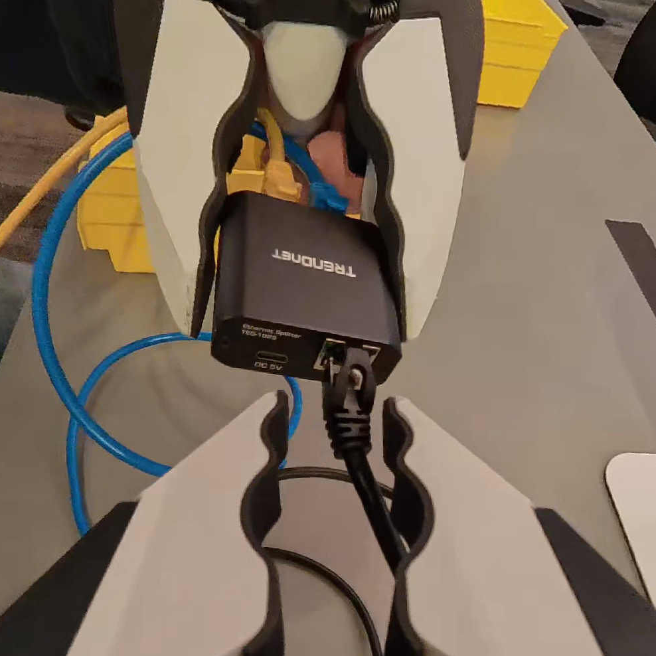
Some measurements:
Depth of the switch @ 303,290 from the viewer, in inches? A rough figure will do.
About 6 in from the camera.
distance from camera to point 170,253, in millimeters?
Looks like 166 mm.
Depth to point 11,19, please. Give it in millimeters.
293 mm.
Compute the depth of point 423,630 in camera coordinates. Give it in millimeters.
I'd say 64 mm.
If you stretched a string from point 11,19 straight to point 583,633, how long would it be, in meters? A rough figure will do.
Estimated: 0.34 m.
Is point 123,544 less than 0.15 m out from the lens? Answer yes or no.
Yes.
